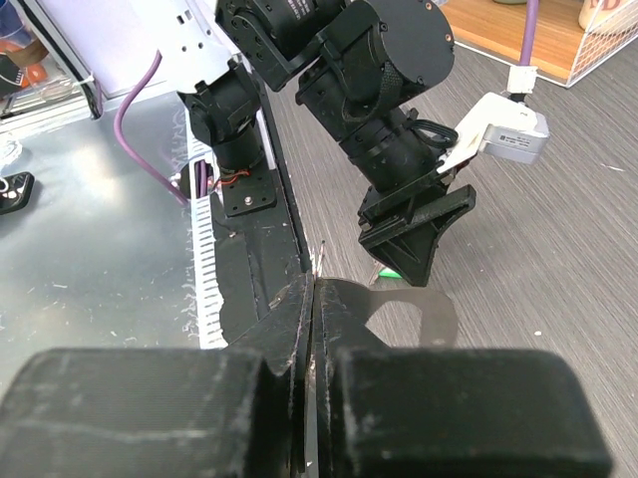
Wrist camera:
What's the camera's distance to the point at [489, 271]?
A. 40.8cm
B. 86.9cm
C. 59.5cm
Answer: A
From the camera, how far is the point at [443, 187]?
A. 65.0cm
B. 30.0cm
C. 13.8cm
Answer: B
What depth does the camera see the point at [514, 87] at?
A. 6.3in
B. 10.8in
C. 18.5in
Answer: B
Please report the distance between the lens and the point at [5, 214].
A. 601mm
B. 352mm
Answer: A
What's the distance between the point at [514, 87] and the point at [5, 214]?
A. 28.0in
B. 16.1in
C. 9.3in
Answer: A
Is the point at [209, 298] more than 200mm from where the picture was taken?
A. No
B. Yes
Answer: B
